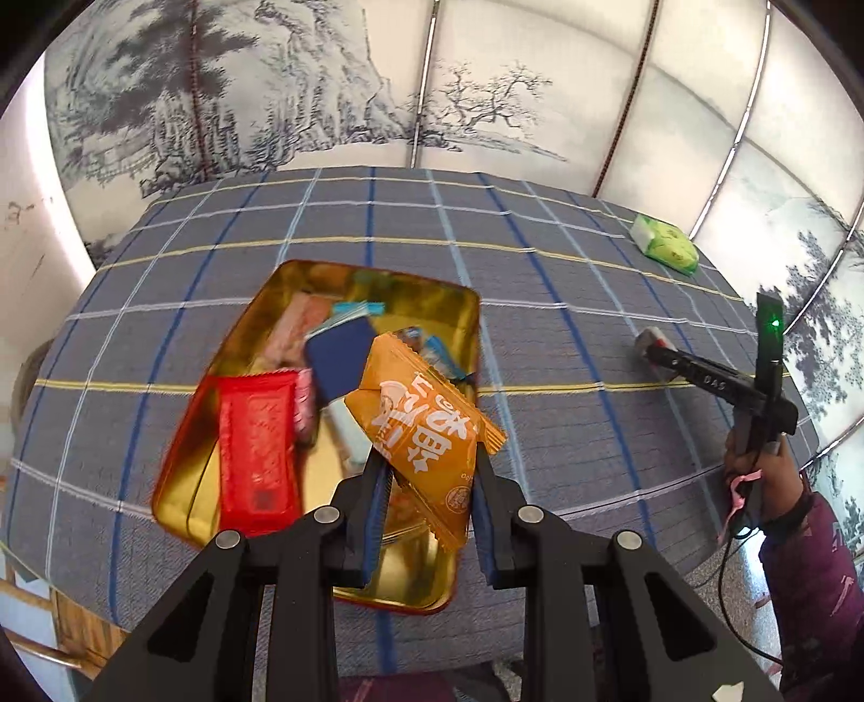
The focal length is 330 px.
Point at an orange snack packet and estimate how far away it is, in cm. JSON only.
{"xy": [412, 415], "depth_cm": 9.9}
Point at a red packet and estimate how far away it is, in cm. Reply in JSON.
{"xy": [259, 498], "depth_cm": 17.3}
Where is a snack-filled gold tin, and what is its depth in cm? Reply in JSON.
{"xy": [415, 576], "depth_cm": 17.8}
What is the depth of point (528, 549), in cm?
6.8
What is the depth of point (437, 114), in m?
0.583
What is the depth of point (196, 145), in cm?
48.0
